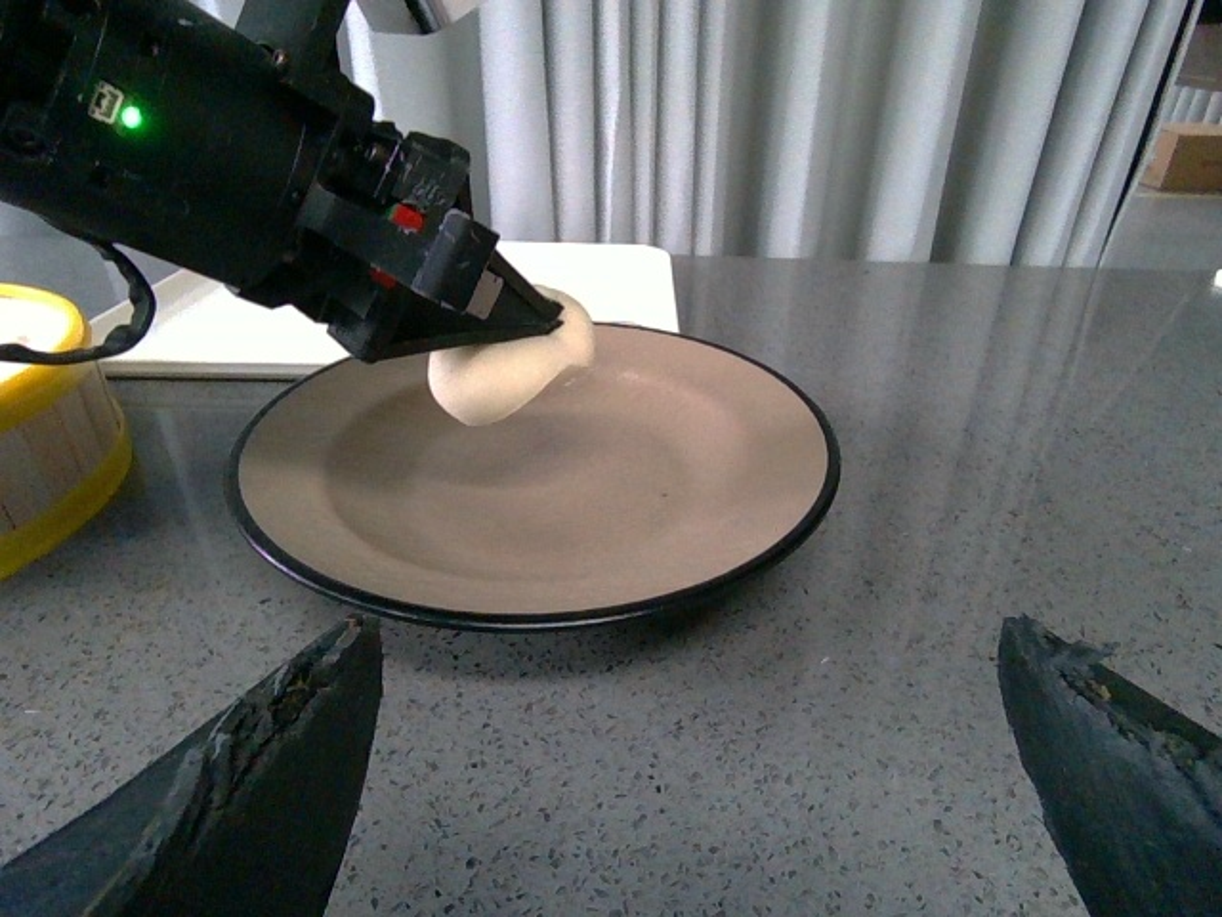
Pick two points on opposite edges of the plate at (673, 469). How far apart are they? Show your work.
Actual size ≈ 20.5 cm
Edge pixels: (238, 524), (832, 441)
Apparent size = √((832 − 238)² + (524 − 441)²) = 600 px
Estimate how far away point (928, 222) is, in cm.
66.8
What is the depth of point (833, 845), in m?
0.20
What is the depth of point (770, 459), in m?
0.29
